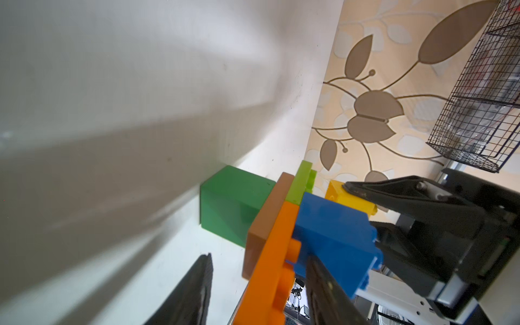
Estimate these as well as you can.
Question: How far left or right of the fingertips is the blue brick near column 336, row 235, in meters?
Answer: Just about 0.038 meters to the right.

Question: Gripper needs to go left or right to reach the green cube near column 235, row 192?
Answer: Left, judging by the image.

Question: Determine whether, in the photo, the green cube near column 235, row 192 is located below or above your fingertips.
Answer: In the photo, the green cube near column 235, row 192 is above the fingertips.

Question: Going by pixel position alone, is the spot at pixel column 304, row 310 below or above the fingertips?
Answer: The spot at pixel column 304, row 310 appears below the fingertips in the image.

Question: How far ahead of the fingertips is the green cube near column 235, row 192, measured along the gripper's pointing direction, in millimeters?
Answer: 30 millimeters.

